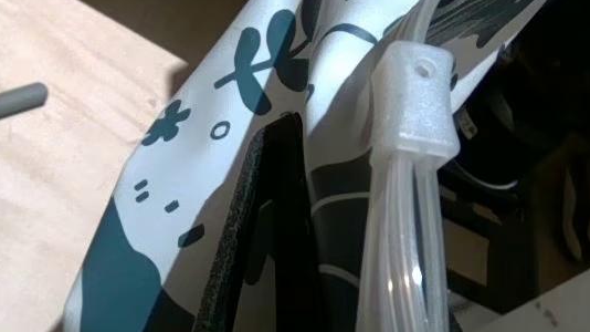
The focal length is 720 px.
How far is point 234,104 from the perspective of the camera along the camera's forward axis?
135mm

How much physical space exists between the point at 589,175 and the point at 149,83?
1540 mm

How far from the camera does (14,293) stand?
29.4 centimetres

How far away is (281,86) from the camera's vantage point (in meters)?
0.130

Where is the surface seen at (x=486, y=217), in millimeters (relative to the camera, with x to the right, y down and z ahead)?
(164, 45, 637)

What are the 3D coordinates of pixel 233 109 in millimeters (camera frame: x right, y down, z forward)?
(-12, -11, 134)

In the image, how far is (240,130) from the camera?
0.131 metres

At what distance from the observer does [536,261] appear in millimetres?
639

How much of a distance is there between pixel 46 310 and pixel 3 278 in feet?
0.074

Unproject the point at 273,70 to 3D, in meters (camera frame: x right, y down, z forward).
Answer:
(-0.004, -0.018, 0.134)

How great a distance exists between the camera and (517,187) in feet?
2.110

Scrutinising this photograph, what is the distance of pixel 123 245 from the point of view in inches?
4.80

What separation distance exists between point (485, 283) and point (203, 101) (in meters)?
0.493

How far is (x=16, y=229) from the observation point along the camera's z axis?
0.308m

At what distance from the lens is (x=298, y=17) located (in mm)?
134
